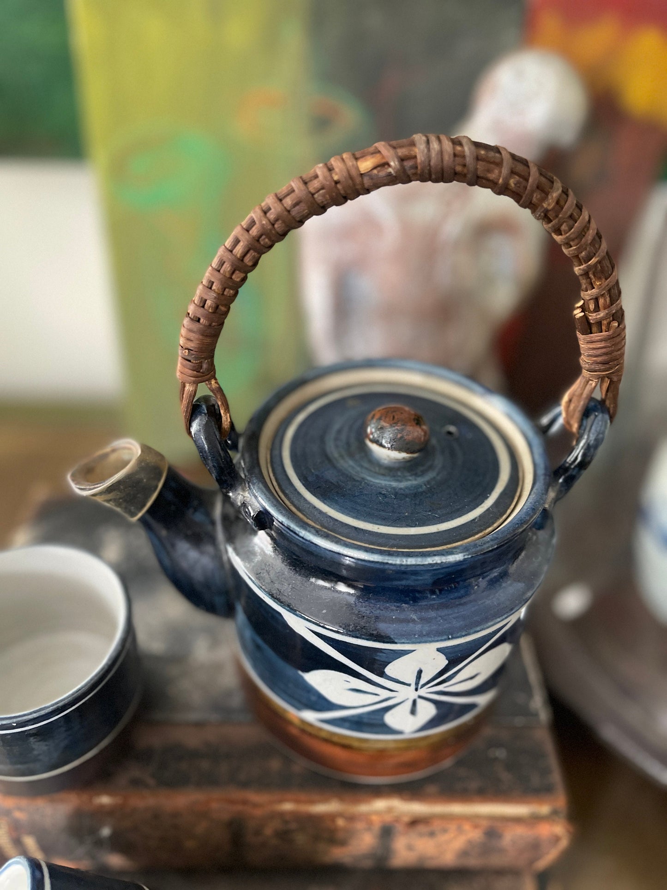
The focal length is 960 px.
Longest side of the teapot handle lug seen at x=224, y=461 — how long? Somewhere around 0.046 metres.
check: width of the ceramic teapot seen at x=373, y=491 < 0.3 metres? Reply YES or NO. YES
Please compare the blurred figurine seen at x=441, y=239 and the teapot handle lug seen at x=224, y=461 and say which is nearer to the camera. That's the teapot handle lug.
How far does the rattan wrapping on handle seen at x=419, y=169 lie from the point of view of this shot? Approximately 0.268 metres.
